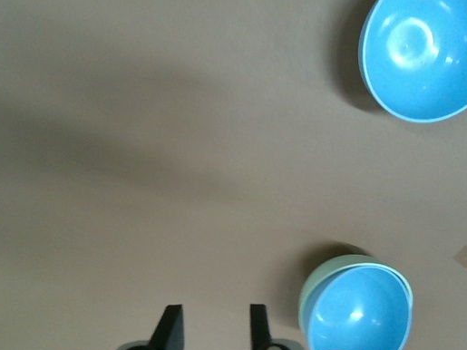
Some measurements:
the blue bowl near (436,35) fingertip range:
0.348 meters
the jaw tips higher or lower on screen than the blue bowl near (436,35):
lower
